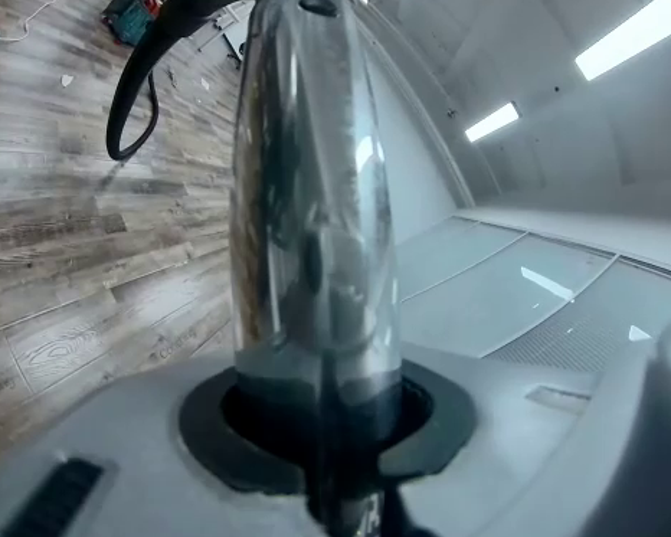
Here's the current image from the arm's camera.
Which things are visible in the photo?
The photo shows a shiny tapered object, a black ring on a grey surface, a black loop-shaped item, a teal object with some red, a wood-patterned floor, and bright rectangular lights.
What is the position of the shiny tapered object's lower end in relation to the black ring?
The lower end of the shiny tapered object is in the opening of the black ring.
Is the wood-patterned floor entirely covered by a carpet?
No, the wood-patterned floor is not covered by a carpet.
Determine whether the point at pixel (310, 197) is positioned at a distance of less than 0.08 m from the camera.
Yes.
